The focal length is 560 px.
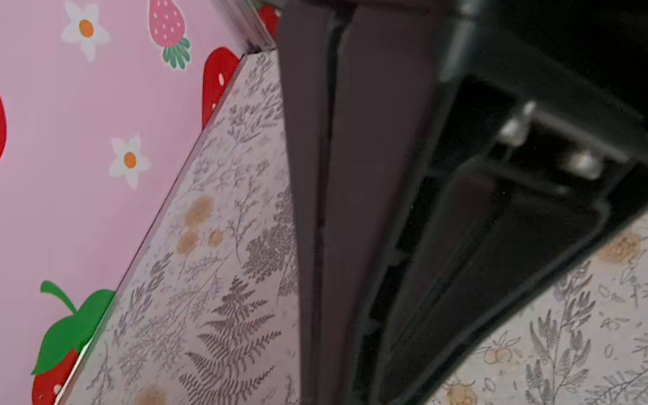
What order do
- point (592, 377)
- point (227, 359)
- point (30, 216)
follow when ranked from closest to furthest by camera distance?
point (592, 377), point (227, 359), point (30, 216)

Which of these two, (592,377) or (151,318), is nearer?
(592,377)

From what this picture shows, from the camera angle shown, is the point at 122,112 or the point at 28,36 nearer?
the point at 28,36

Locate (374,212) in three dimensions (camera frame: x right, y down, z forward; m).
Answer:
(0.007, 0.002, 0.085)

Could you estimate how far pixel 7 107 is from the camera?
1.785 ft

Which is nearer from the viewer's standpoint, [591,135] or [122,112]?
[591,135]

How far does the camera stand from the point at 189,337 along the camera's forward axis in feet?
1.726

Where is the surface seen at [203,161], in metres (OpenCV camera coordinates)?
(-0.154, -0.046, 0.693)

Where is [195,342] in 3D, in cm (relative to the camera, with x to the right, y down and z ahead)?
(-12.4, 12.4, 51.9)

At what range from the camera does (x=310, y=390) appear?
0.110 meters

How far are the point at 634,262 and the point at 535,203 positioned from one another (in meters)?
0.326

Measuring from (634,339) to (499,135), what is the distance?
338 millimetres

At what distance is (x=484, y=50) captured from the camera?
72 millimetres

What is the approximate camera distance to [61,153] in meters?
0.594

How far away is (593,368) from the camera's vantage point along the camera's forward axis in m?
0.363

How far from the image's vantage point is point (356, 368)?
0.339ft

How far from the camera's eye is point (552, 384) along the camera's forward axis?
1.203ft

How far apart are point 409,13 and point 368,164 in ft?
0.067

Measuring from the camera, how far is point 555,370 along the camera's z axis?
37.2 cm

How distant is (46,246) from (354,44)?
0.581m

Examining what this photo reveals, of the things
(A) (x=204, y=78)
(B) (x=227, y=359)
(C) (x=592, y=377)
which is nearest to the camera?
(C) (x=592, y=377)

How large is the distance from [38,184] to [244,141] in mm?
237
